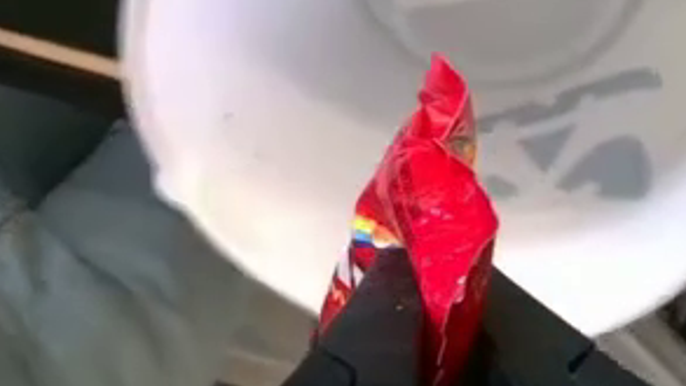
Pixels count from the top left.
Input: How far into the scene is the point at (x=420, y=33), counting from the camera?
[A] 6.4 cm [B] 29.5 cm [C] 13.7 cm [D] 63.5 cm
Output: [B]
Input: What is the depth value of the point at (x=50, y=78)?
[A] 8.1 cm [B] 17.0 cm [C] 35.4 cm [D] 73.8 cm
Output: [C]
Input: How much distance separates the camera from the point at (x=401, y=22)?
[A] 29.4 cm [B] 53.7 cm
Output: [A]
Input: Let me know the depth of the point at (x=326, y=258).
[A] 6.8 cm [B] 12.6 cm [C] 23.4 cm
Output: [C]
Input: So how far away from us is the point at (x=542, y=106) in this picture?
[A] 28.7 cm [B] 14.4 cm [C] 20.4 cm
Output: [A]
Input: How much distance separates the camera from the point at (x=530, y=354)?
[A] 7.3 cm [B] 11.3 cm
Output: [A]
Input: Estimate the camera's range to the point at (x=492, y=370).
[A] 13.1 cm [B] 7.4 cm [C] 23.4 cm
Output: [B]
